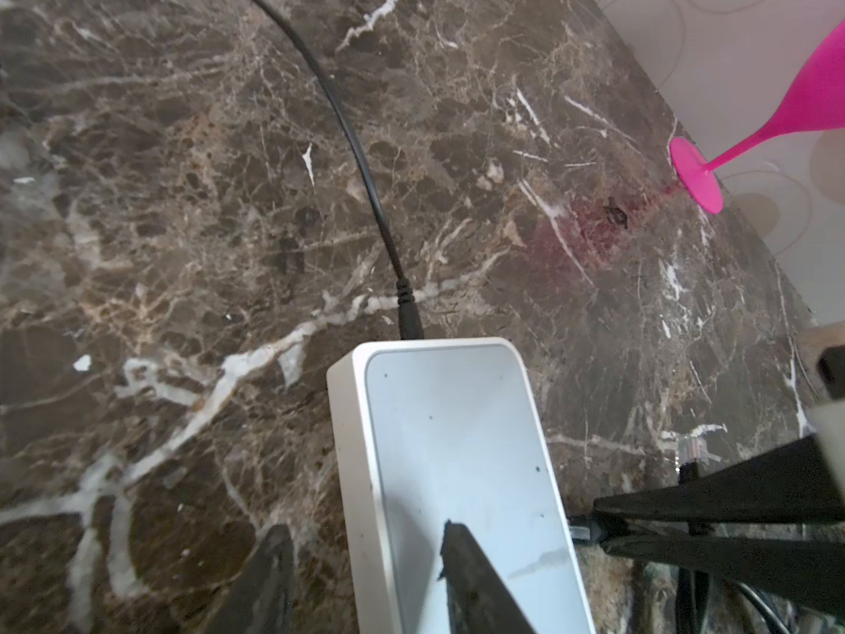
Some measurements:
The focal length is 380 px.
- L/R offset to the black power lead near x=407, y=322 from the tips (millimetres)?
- 17 millimetres right
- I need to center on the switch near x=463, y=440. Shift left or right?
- right
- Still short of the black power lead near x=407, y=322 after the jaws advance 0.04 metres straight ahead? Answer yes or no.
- yes
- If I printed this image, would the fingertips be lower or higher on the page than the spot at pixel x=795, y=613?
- higher
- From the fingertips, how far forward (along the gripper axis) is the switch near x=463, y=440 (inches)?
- around 1.1 inches
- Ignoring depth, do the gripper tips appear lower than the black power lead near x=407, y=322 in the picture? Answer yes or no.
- yes
